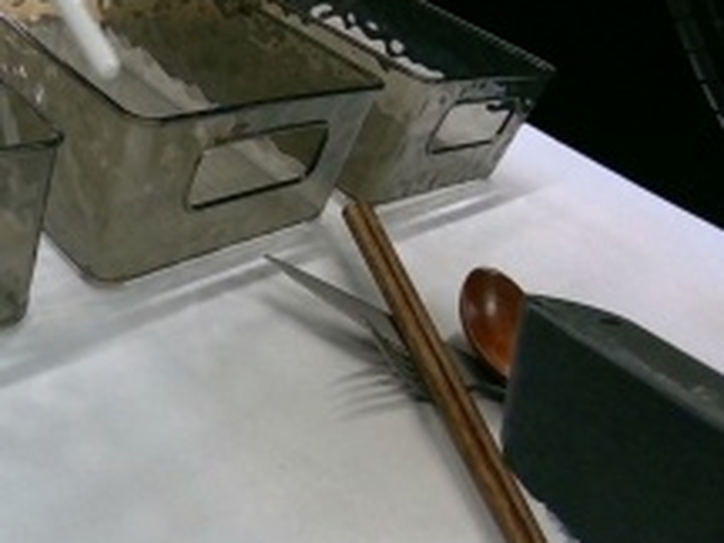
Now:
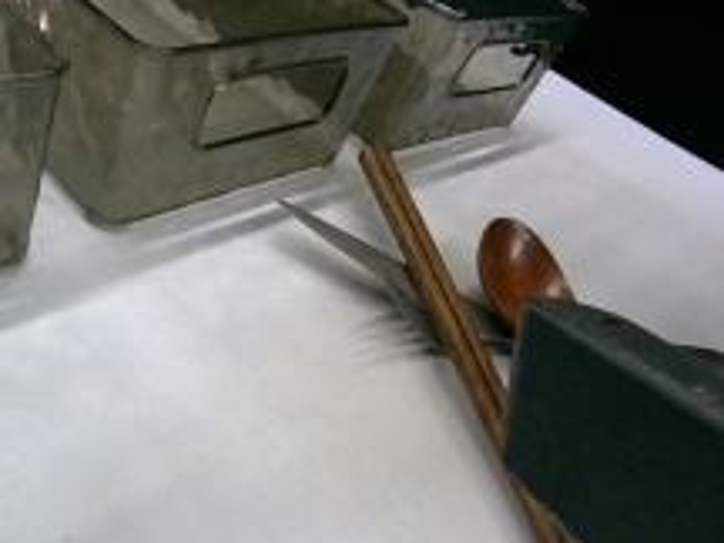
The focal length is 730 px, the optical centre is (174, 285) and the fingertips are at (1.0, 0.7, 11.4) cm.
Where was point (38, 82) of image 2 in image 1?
[36, 152]
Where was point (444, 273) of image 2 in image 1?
[427, 321]
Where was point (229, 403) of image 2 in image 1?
[224, 453]
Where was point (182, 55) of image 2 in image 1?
[170, 123]
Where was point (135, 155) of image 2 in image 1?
[128, 217]
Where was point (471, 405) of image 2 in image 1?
[456, 451]
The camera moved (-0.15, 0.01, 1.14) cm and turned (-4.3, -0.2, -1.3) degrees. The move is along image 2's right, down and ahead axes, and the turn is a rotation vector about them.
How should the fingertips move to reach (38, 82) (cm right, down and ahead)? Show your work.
Same point in image 1: (36, 152)
Lens distortion: small
Without the rotation = (36, 152) rotated by (4.3, 0.2, 1.3) degrees = (40, 91)
Disparity in y = 91 - 82 = 9 px, too small to triangulate
Depth ≈ 20.2 cm
Right of the camera = (x - centre x) · depth / focal length = (38 - 174) · 20.2 / 730 = -3.8 cm
Down from the camera = (y - centre y) · depth / focal length = (82 - 285) · 20.2 / 730 = -5.6 cm
Offset = (right, down, depth) - fingertips = (-3.8, -5.6, 20.2) - (1.0, 0.7, 11.4) = (-4.8, -6.3, 8.8) cm
Between the fingers? no
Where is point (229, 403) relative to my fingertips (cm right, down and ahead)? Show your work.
Same point in image 1: (224, 453)
Lens distortion: small
Without the rotation = (224, 453) rotated by (4.3, 0.2, 1.3) degrees = (223, 397)
Disparity in x = 223 - 229 = -6 px, too small to triangulate
Depth ≈ 23.4 cm
Right of the camera = (x - centre x) · depth / focal length = (229 - 174) · 23.4 / 730 = 1.8 cm
Down from the camera = (y - centre y) · depth / focal length = (403 - 285) · 23.4 / 730 = 3.8 cm
Offset = (right, down, depth) - fingertips = (1.8, 3.8, 23.4) - (1.0, 0.7, 11.4) = (0.8, 3.1, 12.0) cm
Between the fingers? no
